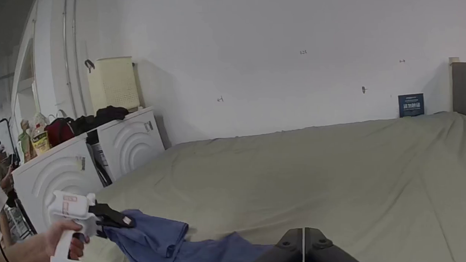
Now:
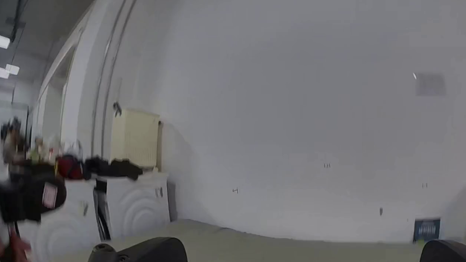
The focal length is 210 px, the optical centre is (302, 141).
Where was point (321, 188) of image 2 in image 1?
[301, 75]
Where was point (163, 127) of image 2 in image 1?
[137, 66]
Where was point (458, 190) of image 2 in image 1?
[436, 66]
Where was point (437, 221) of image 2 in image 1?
[420, 96]
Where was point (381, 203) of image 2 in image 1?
[362, 83]
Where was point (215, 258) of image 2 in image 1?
[212, 159]
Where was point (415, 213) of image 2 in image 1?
[397, 90]
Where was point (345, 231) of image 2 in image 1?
[332, 113]
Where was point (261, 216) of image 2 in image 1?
[249, 117]
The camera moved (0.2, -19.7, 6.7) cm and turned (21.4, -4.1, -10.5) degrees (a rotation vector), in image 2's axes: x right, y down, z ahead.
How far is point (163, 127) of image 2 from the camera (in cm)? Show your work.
Match in image 1: (137, 66)
Lens distortion: too large to triangulate
Depth ≈ 166.0 cm
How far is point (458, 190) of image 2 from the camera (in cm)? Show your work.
Match in image 1: (436, 66)
Lens distortion: too large to triangulate
Depth ≈ 107.0 cm
